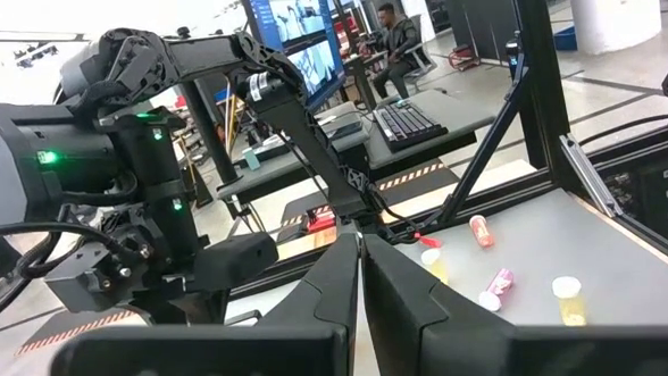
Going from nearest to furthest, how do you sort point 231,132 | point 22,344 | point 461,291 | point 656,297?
point 656,297 < point 461,291 < point 231,132 < point 22,344

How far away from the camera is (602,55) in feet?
11.500

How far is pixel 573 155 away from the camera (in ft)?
1.999

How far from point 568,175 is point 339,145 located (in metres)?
0.572

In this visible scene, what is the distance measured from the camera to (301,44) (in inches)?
40.12

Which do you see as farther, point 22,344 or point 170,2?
point 170,2

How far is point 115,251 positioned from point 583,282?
1.729 ft

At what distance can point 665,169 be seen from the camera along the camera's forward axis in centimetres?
62.9

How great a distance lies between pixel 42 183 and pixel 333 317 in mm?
237

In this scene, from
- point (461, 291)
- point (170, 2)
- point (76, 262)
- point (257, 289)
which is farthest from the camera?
point (170, 2)

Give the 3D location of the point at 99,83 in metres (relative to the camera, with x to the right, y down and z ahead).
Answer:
(-0.165, -0.074, 0.253)

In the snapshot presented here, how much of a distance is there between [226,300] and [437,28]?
16.998ft

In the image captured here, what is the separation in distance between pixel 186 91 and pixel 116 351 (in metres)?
1.024

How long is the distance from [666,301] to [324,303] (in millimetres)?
516

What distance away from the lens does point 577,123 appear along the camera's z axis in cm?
253.2

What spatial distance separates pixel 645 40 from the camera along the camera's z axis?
337.7cm

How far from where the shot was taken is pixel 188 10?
12.974ft

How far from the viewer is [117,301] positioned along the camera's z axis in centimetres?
24.5

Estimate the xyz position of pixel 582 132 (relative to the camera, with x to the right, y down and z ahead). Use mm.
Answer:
(1614, -363, 2406)

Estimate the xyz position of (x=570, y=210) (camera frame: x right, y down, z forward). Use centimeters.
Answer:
(38.5, 3.7, 60.2)

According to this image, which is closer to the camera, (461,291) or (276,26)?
(461,291)

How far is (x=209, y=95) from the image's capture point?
0.998 meters

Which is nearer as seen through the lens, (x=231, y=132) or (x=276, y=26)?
(x=276, y=26)
